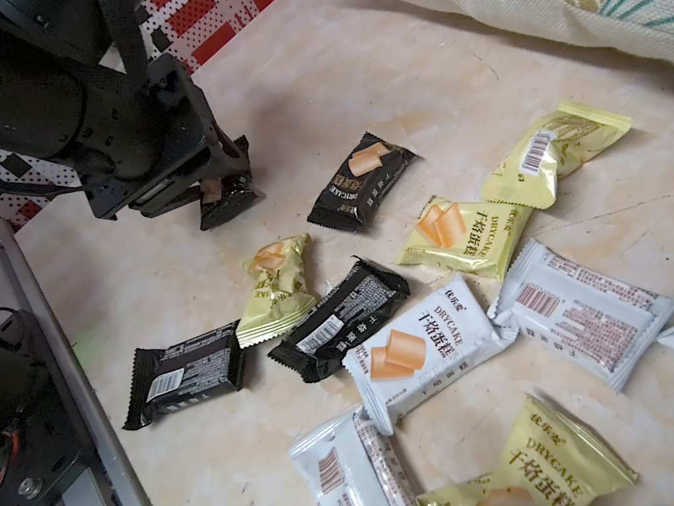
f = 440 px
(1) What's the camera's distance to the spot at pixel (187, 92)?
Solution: Approximately 33.8 cm
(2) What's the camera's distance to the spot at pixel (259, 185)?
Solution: Approximately 42.0 cm
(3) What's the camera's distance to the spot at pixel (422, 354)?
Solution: Approximately 22.7 cm
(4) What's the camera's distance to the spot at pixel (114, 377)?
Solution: Approximately 35.9 cm
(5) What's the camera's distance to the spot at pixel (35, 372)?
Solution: Approximately 37.3 cm
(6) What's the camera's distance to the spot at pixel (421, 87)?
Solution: Approximately 39.5 cm
